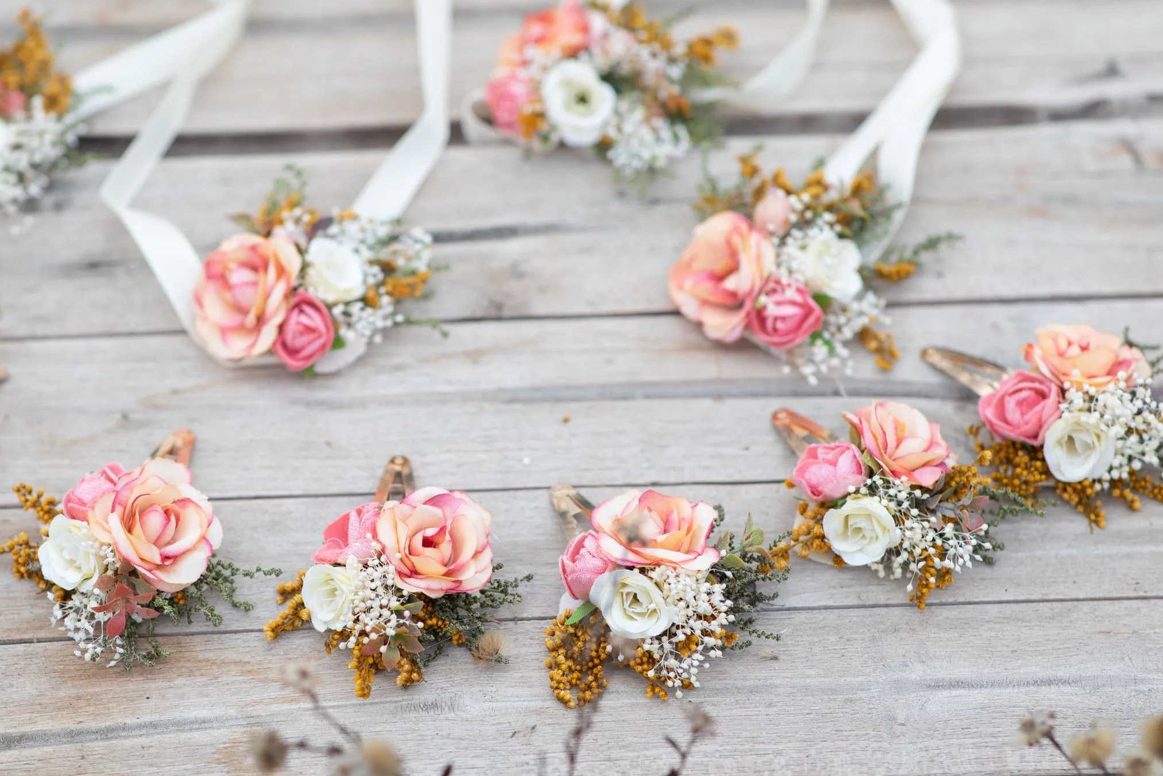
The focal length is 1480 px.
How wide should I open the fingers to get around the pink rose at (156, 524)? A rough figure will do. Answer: 46 mm
